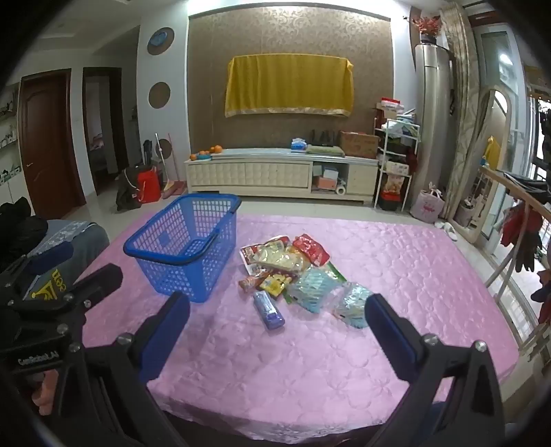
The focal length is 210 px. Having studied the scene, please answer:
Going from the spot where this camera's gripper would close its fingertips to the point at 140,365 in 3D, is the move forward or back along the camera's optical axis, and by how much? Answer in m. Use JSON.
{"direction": "back", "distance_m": 0.075}

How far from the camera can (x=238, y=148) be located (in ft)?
6.294

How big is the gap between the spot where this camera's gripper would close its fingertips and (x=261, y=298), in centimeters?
24.2

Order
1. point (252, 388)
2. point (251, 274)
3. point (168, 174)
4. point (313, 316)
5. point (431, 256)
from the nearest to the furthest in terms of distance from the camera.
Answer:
1. point (252, 388)
2. point (313, 316)
3. point (251, 274)
4. point (431, 256)
5. point (168, 174)

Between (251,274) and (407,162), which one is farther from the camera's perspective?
(407,162)

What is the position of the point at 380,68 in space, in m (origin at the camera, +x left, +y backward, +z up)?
(-0.966, -1.317, 1.531)

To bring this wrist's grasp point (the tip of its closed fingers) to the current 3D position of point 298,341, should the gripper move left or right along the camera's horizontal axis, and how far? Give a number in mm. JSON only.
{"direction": "right", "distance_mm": 34}

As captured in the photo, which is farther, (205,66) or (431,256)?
(205,66)

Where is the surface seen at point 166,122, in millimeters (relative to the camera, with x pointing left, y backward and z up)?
(1135, -1755, 1157)

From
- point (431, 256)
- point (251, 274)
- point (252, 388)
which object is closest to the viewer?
point (252, 388)

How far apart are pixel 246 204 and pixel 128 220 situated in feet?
3.582

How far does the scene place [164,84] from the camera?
1528mm

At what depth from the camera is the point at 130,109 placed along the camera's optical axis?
2.319 metres

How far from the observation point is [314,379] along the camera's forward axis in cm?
24.5

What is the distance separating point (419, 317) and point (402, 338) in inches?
13.83

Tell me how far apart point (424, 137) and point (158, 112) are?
255.7 centimetres

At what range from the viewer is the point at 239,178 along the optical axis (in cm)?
172.3

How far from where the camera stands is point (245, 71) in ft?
4.721

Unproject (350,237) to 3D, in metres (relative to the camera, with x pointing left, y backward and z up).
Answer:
(-0.204, -0.555, -0.010)

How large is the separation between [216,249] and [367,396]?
0.355 metres

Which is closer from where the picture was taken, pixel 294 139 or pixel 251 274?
pixel 251 274

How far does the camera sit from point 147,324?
0.072m

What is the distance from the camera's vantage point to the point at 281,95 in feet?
5.087

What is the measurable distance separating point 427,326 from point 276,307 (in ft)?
0.957

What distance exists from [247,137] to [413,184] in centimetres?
158.9

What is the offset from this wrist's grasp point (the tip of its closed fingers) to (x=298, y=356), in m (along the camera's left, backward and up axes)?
(-0.033, -0.151, -0.148)

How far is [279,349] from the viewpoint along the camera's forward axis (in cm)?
29.1
